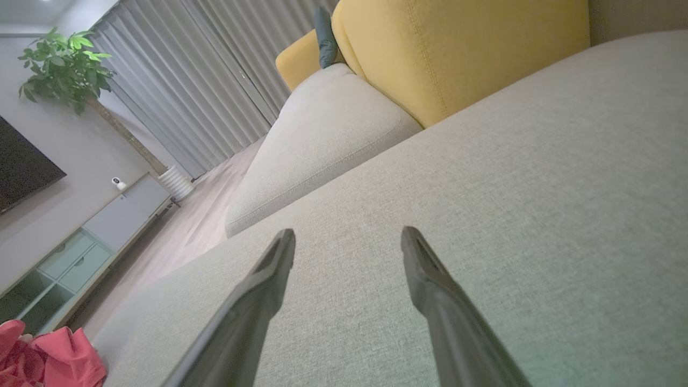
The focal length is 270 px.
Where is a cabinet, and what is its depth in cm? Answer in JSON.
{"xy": [91, 230], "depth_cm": 205.1}
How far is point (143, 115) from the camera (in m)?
3.486
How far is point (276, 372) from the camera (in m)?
0.201
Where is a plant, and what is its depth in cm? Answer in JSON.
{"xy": [65, 70], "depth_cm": 241.9}
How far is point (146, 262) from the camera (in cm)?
206.8
